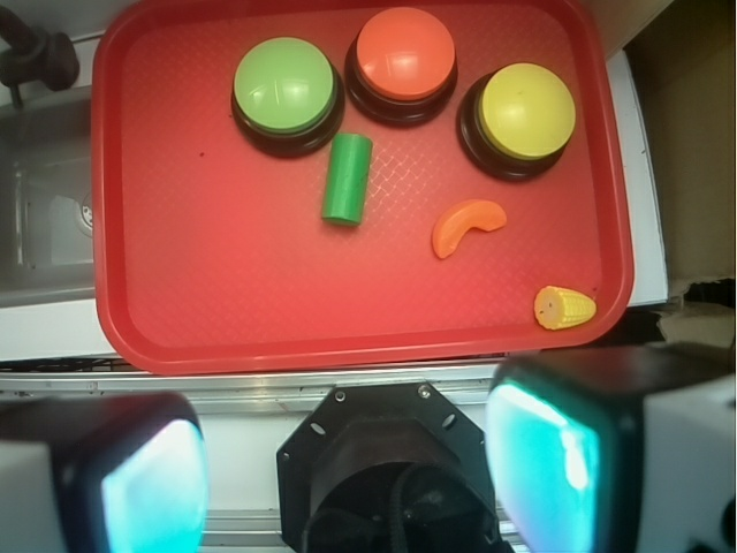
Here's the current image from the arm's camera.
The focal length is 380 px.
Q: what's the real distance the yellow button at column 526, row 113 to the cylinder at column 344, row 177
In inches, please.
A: 5.5 inches
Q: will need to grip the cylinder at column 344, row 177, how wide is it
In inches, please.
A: 1.2 inches
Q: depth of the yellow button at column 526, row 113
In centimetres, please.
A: 26.6 centimetres
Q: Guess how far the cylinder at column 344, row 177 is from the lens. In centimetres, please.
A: 27.3 centimetres
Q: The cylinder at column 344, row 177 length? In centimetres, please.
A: 6.5 centimetres
